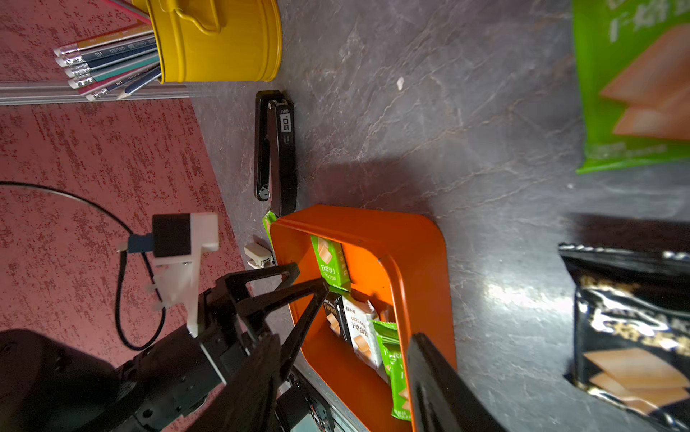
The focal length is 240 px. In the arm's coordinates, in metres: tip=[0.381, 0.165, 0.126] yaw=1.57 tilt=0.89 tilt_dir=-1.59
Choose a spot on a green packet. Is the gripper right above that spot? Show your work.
Green packet: pixel (327, 249)
Going straight down, the gripper lands at: (477, 245)
Offset right in the image ≈ -0.143 m
Offset up in the image ≈ -0.071 m
Image right, in the arm's axes = (cos(yaw), sin(yaw)) = (cos(1.57), sin(1.57)) = (0.001, 1.000)
Image up, in the arm's axes = (-sin(yaw), cos(yaw)) = (-1.000, 0.001)
Move = offset right × image right + offset up × image up = -0.143 × (0.001, 1.000) + (-0.071) × (-1.000, 0.001) = (0.071, -0.143) m
Target = tip + move = (0.381, 0.165) + (0.071, -0.143) = (0.452, 0.022) m
Distance to move = √(0.071² + (-0.143)²) = 0.160 m
Lined up (within 0.02 m)? 0.160 ≥ 0.02, so no
